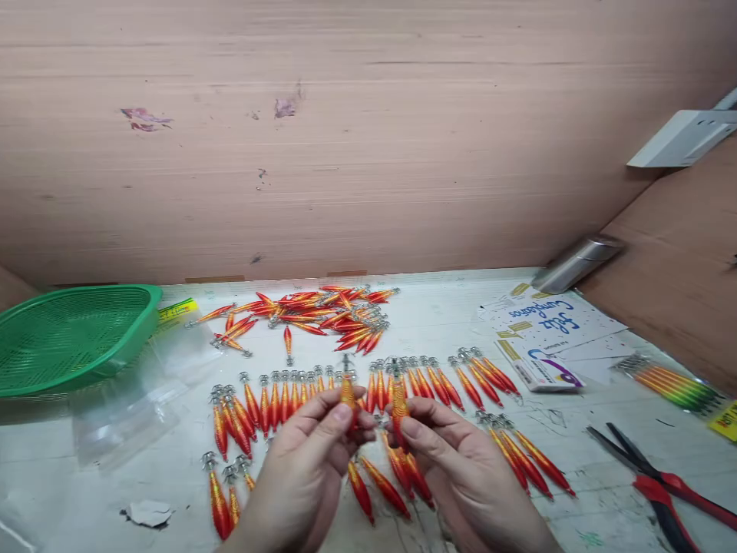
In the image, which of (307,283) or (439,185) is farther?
(307,283)

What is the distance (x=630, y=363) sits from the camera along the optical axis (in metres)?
0.494

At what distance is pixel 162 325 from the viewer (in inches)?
17.90

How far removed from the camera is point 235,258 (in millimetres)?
453

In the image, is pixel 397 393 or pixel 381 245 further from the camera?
pixel 381 245

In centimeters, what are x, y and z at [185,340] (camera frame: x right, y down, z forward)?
(-35.7, 16.6, 42.2)

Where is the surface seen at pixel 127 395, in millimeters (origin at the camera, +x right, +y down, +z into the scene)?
(-382, 252, 329)

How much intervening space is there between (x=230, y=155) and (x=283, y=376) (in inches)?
17.60

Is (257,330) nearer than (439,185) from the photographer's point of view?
No

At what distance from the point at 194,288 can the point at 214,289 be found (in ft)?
0.154

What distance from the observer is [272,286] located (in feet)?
1.770

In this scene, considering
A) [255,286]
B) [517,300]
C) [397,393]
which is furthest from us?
[517,300]

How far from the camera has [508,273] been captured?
0.696 metres

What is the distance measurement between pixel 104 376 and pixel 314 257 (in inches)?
17.34

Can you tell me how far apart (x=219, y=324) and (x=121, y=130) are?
1.375 ft

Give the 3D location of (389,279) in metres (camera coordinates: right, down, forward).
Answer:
(0.045, 0.009, 0.603)

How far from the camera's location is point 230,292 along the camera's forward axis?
1.726 feet

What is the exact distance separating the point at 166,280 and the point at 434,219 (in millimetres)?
580

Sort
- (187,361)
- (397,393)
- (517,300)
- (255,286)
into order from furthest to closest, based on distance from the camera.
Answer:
1. (517,300)
2. (255,286)
3. (187,361)
4. (397,393)

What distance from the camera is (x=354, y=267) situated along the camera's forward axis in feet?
1.738

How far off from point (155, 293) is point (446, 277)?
659 millimetres

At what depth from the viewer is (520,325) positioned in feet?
1.808

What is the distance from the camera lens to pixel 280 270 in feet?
1.625
